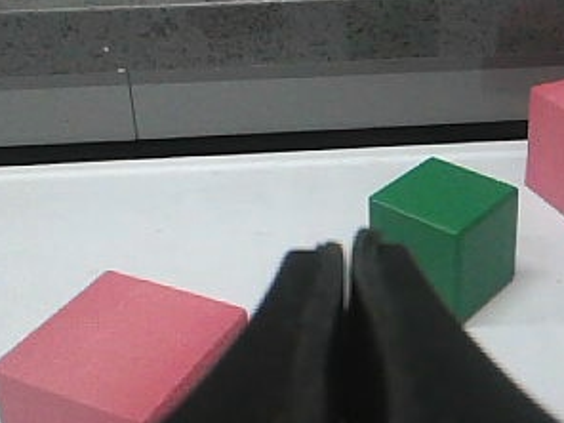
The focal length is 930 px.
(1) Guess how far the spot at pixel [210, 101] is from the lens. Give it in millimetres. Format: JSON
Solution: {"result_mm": 555}
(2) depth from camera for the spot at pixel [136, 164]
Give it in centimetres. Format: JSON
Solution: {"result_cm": 56.2}
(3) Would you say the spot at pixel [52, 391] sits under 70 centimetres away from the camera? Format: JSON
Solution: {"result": true}
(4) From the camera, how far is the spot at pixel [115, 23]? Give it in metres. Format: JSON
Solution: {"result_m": 0.519}
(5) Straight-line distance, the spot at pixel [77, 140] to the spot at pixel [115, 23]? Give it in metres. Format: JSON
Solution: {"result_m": 0.086}
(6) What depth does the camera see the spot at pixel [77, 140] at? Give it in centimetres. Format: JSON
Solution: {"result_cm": 57.2}
